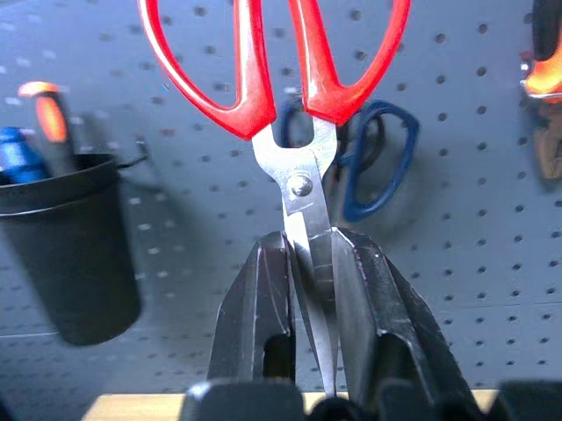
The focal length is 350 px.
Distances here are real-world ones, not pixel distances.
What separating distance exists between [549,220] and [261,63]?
0.793 ft

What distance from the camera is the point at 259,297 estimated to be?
6.7cm

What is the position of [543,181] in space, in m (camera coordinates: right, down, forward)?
(0.177, -0.021, 0.229)

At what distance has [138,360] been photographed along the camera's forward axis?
1.226 feet

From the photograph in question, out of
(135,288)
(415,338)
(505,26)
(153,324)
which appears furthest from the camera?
(153,324)

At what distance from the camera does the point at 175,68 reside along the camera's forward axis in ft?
0.353

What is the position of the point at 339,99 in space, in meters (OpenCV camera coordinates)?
(0.018, -0.033, 0.102)

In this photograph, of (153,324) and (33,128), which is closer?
(33,128)

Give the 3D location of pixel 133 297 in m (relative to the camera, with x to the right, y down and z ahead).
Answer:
(-0.106, 0.062, 0.251)

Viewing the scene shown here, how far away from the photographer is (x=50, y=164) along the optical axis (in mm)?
223

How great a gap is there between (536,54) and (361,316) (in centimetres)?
19.3

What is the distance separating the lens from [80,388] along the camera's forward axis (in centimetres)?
41.4

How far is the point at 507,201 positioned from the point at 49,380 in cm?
51.9

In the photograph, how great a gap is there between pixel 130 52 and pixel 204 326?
0.797ft

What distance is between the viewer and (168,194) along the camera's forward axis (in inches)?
10.90

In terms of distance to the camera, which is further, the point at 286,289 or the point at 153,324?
the point at 153,324

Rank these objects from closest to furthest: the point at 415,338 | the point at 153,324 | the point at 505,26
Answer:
1. the point at 415,338
2. the point at 505,26
3. the point at 153,324

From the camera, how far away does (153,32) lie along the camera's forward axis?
10.8 cm

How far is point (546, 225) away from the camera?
241 mm

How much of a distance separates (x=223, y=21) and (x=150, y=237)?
17.9 cm

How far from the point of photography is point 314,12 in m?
0.102

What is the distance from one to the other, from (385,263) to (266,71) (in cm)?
6.8
